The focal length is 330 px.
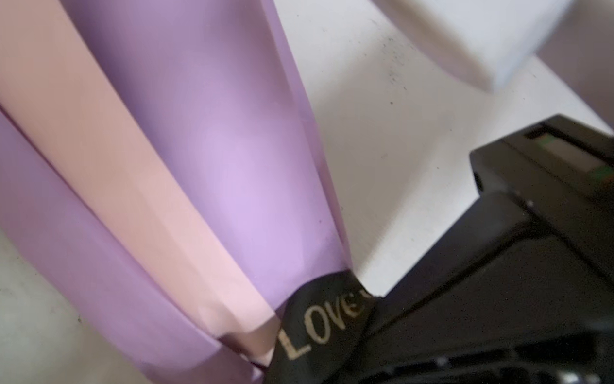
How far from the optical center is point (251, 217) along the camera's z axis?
9.0cm

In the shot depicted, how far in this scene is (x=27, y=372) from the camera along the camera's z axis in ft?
0.384

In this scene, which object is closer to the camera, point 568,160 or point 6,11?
point 6,11

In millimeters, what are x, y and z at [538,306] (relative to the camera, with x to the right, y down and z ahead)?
(47, 23, 72)

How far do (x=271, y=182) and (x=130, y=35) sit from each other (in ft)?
0.157

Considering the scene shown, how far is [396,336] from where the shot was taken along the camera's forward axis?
9.1 centimetres

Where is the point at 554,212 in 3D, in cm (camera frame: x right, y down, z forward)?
(5.7, 0.5, 8.5)

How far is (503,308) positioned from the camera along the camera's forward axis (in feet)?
0.253

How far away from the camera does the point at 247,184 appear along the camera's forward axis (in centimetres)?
8.9

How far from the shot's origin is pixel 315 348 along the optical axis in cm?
8.8

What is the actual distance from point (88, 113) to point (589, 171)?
4.95 inches

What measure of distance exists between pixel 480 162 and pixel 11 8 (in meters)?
0.133

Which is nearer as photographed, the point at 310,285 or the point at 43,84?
the point at 43,84

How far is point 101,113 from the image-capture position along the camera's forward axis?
0.074 metres

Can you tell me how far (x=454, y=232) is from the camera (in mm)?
101

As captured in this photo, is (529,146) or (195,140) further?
(529,146)

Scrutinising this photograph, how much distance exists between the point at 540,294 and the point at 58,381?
0.562 feet

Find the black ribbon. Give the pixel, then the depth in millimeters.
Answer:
(321, 332), 92 millimeters
